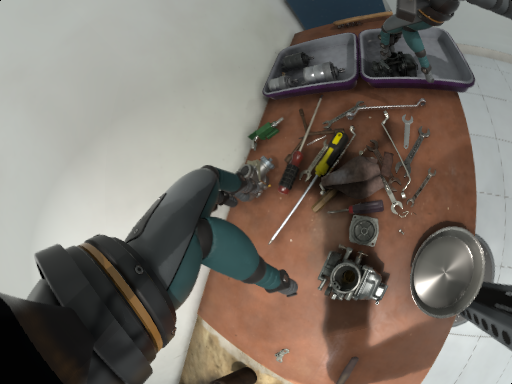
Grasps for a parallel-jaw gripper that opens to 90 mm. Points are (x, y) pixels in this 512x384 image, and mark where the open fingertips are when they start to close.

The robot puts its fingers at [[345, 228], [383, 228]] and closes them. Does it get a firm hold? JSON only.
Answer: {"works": true}

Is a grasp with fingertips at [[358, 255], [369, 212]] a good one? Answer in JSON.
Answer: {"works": false, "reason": "blocked"}

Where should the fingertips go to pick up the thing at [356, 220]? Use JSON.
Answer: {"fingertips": [[345, 229], [383, 233]]}

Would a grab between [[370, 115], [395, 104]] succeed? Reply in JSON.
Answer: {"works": true}

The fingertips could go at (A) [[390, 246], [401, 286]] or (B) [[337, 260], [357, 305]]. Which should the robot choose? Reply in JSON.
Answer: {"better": "B", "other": "misses"}

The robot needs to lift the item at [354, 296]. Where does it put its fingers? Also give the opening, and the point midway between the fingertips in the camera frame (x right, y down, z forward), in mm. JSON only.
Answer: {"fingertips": [[354, 304], [366, 258]], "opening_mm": 79, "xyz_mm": [168, 144, 254]}

